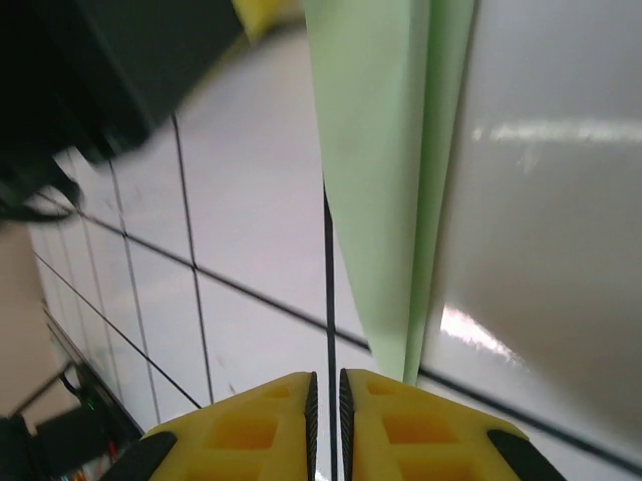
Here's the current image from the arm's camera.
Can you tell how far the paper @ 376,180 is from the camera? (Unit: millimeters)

111 mm

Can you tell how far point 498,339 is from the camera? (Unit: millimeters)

98 mm

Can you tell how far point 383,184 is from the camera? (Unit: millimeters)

109 mm

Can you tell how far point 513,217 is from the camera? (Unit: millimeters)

89 mm

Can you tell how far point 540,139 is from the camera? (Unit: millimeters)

81 mm

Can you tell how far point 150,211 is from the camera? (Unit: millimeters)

235 mm

